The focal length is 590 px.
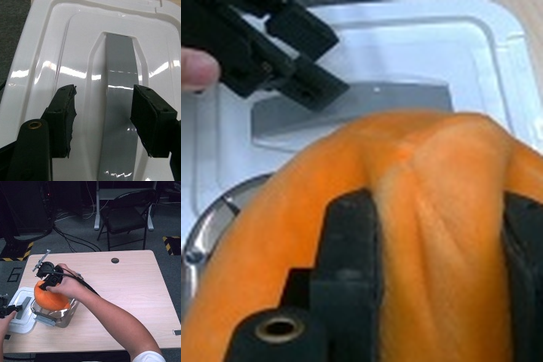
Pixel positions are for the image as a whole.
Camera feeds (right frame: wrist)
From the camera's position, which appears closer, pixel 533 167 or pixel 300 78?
pixel 533 167

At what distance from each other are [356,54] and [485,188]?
0.31 metres

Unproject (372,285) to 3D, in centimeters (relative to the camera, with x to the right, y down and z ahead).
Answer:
(0.1, 1.4, 7.5)

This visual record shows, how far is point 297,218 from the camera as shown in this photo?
12.7cm

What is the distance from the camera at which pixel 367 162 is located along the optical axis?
11.7 cm

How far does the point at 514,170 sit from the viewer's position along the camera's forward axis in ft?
0.41

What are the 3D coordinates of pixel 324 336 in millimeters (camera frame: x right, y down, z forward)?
(-4, 19, 69)

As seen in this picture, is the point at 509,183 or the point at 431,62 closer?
the point at 509,183

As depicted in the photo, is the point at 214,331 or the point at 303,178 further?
the point at 303,178

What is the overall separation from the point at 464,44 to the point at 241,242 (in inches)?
11.51

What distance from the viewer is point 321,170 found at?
13.4 cm

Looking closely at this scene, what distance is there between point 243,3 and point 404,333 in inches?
10.74

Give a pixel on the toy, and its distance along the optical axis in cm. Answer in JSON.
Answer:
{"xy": [437, 239], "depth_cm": 8.9}

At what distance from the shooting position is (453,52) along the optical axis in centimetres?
38.7

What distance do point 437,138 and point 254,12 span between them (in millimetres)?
250

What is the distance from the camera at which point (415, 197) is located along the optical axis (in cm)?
9.4

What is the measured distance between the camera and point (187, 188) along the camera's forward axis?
353 mm

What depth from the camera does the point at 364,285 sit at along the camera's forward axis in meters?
0.07
